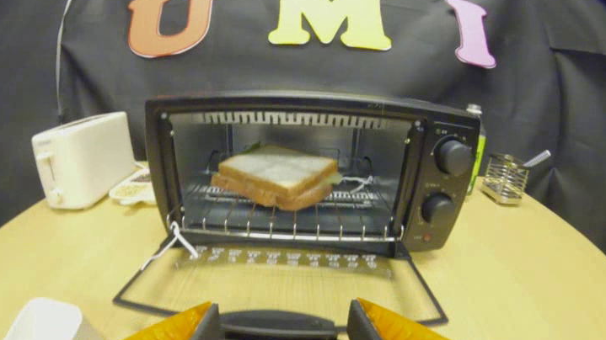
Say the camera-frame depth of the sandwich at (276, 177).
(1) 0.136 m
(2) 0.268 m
2
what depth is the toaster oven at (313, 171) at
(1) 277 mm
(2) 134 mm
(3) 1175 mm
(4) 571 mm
1
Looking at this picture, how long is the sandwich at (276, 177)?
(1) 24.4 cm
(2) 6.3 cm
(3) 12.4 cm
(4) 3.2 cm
3
